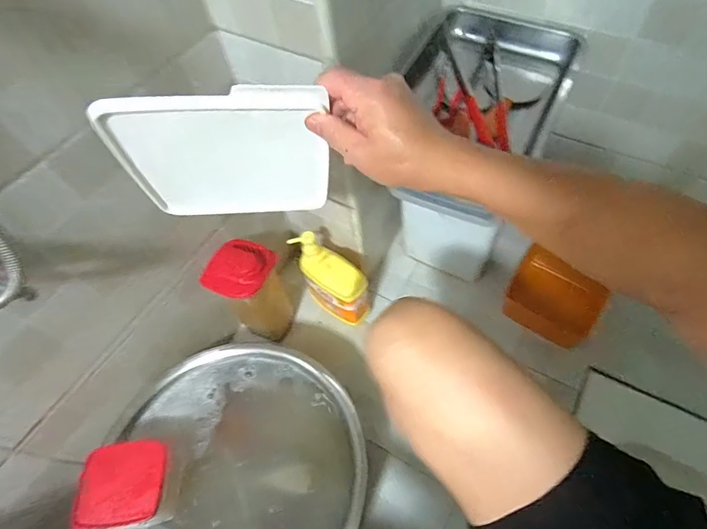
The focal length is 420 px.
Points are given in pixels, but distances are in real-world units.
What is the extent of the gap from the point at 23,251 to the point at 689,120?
106.1cm

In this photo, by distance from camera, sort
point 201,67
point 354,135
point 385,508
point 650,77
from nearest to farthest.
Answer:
point 354,135 < point 201,67 < point 650,77 < point 385,508

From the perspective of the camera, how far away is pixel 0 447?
63.1cm

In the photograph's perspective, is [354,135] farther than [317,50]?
No

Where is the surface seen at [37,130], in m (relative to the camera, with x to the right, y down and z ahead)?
(-0.337, -0.144, 0.480)

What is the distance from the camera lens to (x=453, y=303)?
102.3 cm

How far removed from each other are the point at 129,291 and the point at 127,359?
0.154 meters

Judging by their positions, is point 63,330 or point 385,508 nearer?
point 63,330

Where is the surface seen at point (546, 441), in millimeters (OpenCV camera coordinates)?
(189, 172, 400)

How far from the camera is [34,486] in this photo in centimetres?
72.5

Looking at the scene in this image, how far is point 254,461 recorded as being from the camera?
2.538 feet

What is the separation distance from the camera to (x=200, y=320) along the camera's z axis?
0.892 m

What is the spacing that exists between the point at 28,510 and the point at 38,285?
0.404 m

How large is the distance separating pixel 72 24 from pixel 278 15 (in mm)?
230

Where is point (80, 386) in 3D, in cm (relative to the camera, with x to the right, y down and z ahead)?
(-44.5, 20.1, 73.3)

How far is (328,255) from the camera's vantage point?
842 mm

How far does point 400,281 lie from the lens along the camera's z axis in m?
1.054

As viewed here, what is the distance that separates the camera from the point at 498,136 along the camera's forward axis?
1.945 ft

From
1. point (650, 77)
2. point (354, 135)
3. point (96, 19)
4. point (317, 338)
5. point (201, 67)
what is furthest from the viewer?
point (317, 338)

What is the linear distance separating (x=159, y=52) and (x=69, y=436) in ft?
2.119

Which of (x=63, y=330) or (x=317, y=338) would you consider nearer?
(x=63, y=330)

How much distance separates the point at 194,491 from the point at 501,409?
581 mm

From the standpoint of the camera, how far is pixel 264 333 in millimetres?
1000
